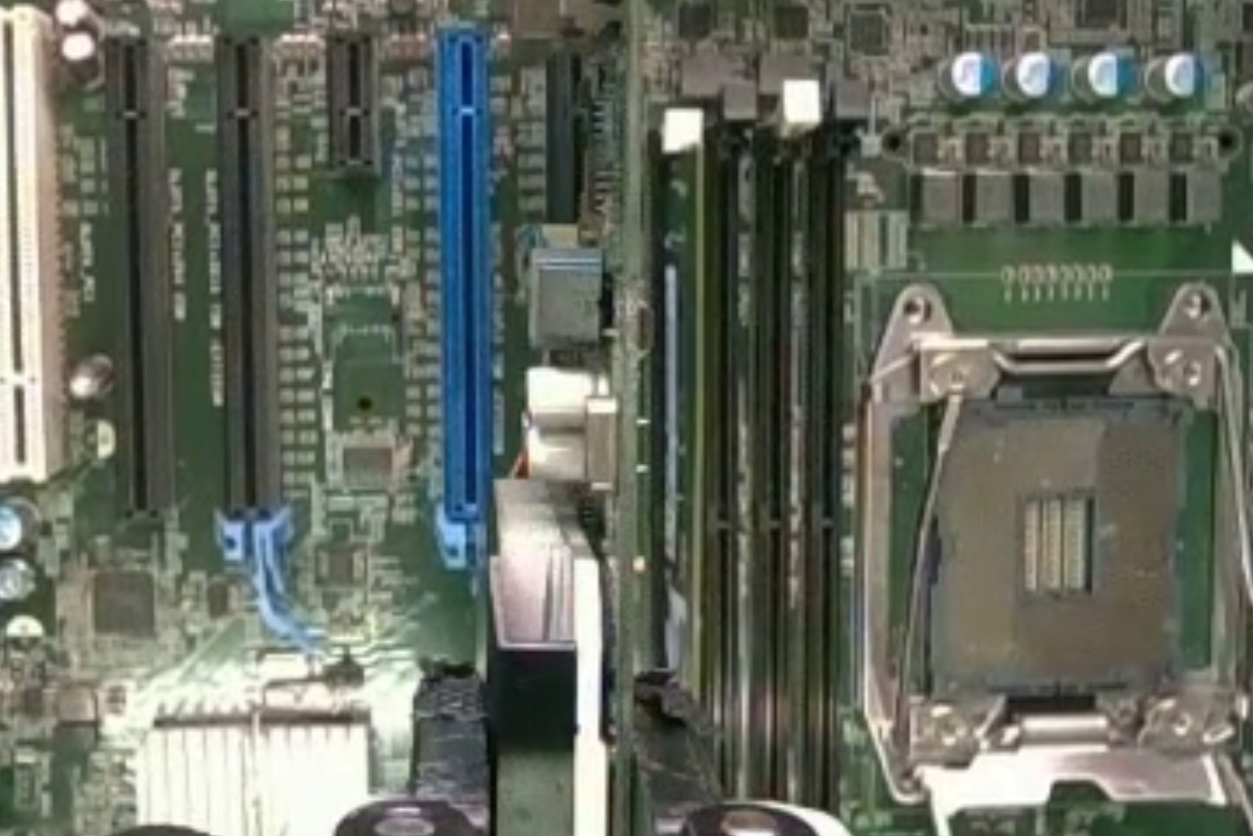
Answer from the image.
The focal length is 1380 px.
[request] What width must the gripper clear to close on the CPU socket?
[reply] 7.9cm
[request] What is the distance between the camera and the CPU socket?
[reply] 27.1cm
